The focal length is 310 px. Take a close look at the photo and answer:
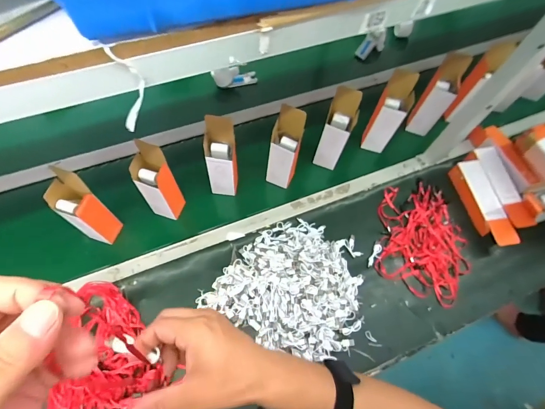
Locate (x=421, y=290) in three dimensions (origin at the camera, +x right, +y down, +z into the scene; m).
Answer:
(0.361, 0.209, 0.749)

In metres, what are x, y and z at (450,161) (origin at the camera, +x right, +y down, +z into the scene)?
(0.533, -0.128, 0.927)

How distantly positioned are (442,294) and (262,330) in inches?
17.42

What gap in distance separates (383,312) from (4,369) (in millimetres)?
764

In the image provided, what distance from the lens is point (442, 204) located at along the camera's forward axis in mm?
855

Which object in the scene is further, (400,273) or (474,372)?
(474,372)

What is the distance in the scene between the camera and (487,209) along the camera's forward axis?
0.872 m

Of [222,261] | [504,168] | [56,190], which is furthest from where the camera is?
[504,168]

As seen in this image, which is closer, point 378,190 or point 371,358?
point 371,358

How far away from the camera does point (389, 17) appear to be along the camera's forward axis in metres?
0.407

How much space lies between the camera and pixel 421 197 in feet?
2.894

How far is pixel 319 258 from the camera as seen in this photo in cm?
73.4

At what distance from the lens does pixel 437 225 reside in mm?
839

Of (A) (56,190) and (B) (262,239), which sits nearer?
(A) (56,190)

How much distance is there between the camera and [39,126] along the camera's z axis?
93.4cm

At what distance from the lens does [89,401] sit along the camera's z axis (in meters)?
0.614

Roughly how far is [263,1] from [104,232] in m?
0.614

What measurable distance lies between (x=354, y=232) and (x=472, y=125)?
1.294 ft

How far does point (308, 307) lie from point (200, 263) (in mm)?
279

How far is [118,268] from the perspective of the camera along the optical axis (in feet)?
2.434

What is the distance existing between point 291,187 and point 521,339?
1.399 meters

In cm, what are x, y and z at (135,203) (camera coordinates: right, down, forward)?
(-41.3, -0.2, 93.3)

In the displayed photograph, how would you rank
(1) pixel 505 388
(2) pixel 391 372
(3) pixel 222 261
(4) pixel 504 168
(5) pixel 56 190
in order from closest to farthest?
1. (5) pixel 56 190
2. (3) pixel 222 261
3. (4) pixel 504 168
4. (1) pixel 505 388
5. (2) pixel 391 372
